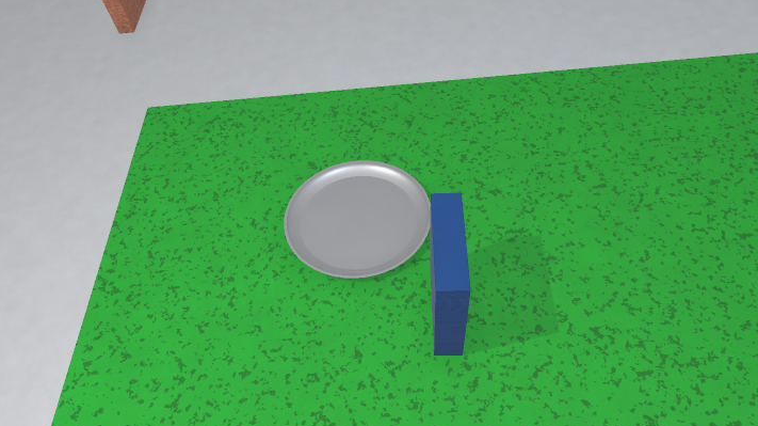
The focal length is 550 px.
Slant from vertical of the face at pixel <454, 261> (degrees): 90
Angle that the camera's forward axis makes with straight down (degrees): 38
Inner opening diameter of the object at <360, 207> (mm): 214
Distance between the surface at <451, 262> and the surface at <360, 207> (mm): 288
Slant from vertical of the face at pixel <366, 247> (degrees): 90
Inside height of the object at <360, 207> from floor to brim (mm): 12
